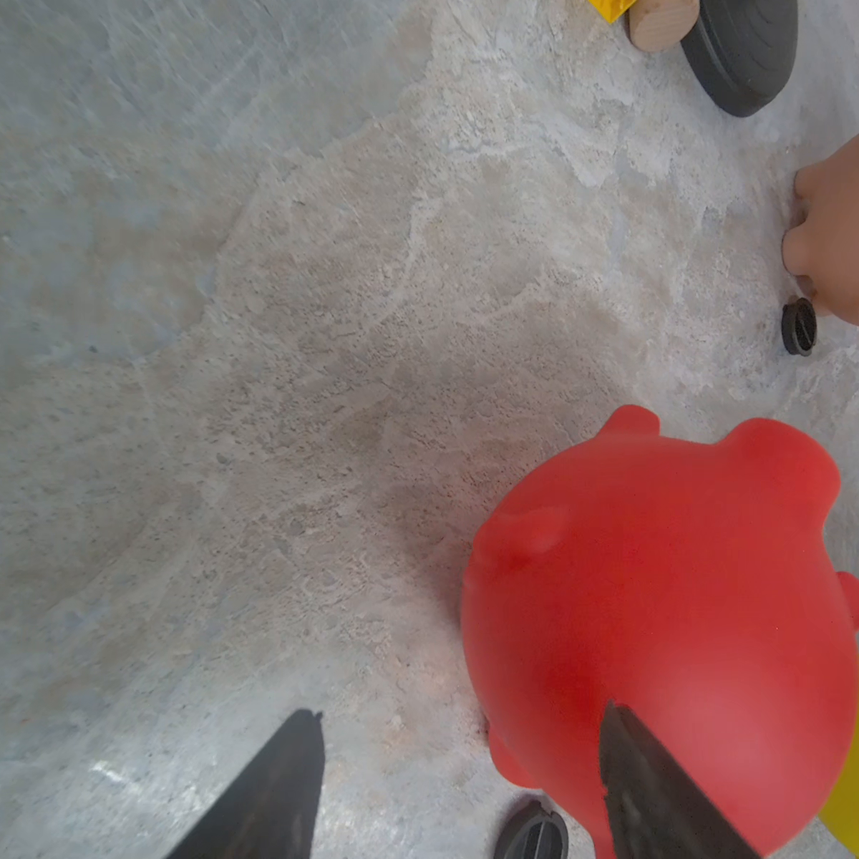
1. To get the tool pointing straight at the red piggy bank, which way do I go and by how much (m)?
0.042 m to the right, 0.015 m up
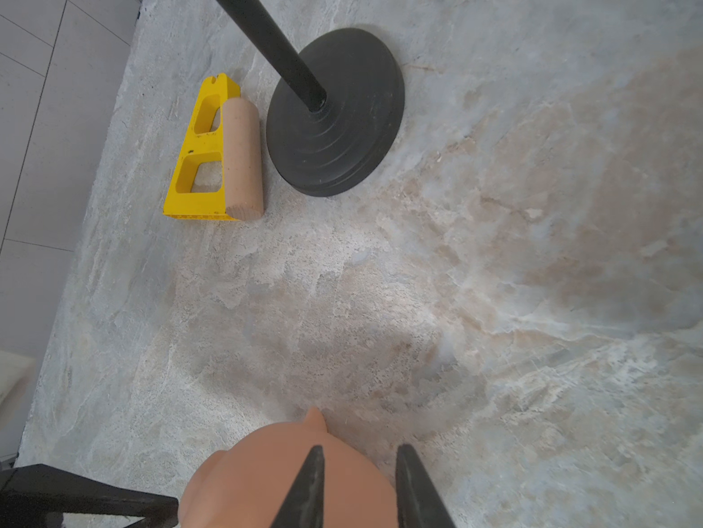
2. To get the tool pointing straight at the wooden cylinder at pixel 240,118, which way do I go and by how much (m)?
0.104 m to the left, 0.091 m up
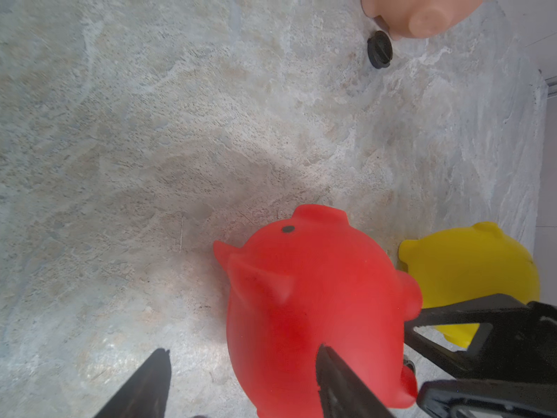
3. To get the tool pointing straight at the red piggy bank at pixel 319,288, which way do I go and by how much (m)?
0.033 m to the right, 0.015 m up
